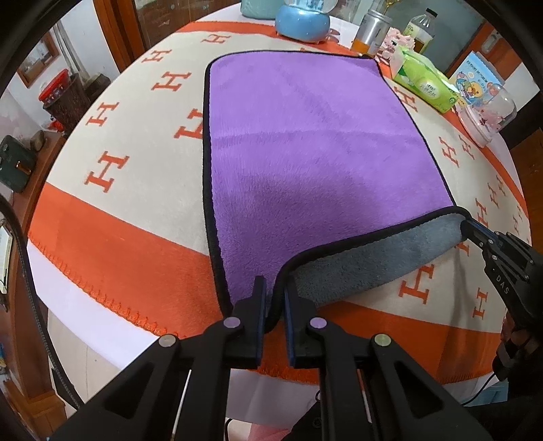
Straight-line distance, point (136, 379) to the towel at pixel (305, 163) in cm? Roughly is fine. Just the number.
19
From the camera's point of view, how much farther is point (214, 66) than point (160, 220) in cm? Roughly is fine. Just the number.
5
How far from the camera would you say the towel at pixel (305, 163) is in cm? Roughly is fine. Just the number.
18
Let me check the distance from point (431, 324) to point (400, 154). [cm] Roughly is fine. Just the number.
20
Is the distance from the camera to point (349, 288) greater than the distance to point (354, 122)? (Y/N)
N
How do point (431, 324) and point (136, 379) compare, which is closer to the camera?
point (136, 379)
